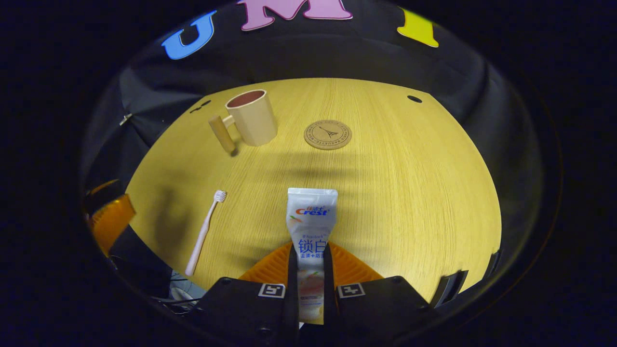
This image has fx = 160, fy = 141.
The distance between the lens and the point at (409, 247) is 14.9 cm.
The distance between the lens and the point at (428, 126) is 27.7 cm.
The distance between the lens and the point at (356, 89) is 40.9 cm.
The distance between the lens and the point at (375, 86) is 42.5 cm.
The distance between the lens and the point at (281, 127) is 31.6 cm.
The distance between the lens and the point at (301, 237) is 12.3 cm.
